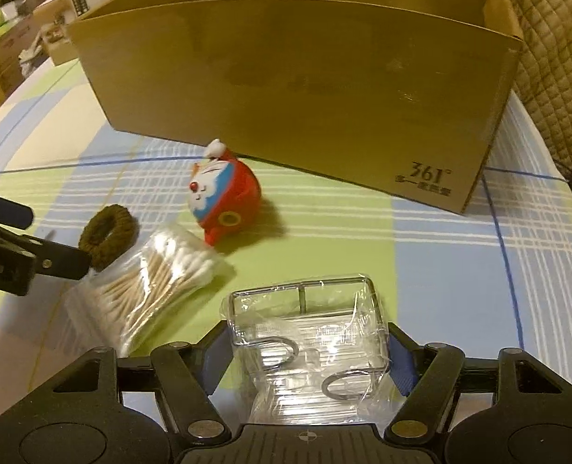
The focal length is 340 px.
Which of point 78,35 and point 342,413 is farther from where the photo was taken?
point 78,35

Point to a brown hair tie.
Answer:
[107,236]

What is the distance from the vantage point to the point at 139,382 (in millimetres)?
82

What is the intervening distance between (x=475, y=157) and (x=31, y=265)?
24.2 centimetres

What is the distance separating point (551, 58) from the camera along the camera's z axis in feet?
1.448

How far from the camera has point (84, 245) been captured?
21.7 centimetres

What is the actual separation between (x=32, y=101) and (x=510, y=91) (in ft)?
2.009

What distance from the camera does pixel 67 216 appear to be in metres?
0.256

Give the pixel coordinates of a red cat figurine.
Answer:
(225, 197)

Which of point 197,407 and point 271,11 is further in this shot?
point 271,11

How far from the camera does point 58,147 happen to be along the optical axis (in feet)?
1.056

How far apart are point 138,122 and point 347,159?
197 millimetres

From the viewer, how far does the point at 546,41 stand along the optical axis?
1.354 ft

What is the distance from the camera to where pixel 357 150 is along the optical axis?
0.211m

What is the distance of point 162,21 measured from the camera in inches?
7.27

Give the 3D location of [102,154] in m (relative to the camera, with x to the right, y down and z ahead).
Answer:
(-0.178, -0.076, 0.298)

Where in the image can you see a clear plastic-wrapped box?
(308, 343)

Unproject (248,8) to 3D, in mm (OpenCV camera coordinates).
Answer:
(-22, -120, 157)

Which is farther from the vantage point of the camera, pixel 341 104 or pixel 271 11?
pixel 341 104

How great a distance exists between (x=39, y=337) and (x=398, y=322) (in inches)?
9.22
